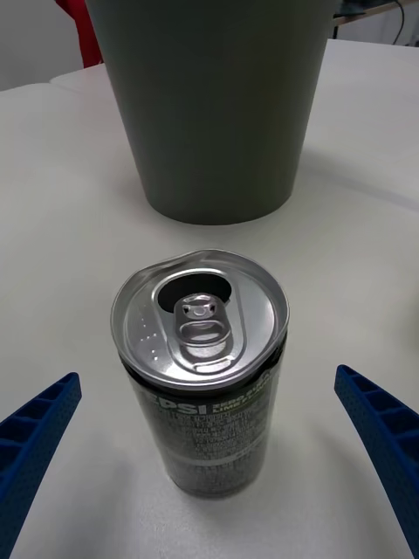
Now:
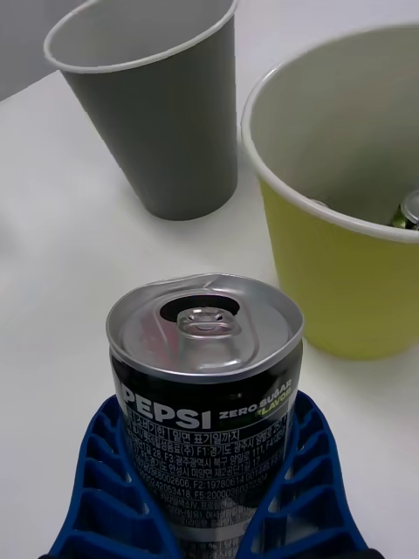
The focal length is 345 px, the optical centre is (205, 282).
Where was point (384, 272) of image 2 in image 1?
out of view
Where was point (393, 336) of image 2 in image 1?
out of view
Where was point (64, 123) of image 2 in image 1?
[29, 125]
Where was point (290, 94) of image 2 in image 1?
out of view
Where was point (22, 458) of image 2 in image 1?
out of view
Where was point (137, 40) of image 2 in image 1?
out of view
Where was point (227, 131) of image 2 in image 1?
[317, 71]
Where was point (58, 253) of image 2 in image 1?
out of view
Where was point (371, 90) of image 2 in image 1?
out of view
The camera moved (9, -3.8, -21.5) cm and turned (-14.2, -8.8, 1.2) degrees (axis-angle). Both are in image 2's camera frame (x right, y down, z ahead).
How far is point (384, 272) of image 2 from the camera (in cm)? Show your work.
Match in image 1: out of view, so can't triangulate
Depth by eye ≈ 19.7 cm
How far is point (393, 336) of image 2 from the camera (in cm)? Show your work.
Match in image 1: out of view, so can't triangulate
Depth by eye ≈ 28.0 cm
